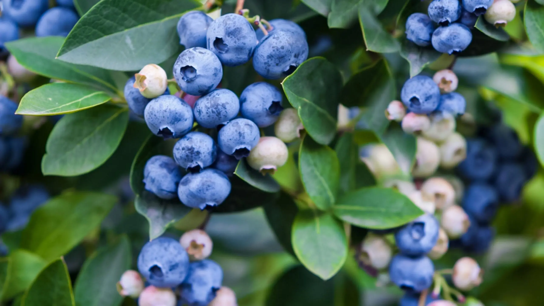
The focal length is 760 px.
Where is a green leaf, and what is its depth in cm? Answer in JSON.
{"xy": [54, 67], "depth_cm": 23.2}
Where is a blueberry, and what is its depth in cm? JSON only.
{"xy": [279, 54], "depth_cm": 20.1}
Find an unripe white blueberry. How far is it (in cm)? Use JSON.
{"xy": [268, 154], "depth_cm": 20.5}
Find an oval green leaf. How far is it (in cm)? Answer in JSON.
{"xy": [84, 140], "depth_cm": 22.9}
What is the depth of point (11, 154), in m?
0.262
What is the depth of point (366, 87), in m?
0.232
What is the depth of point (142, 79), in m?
0.202
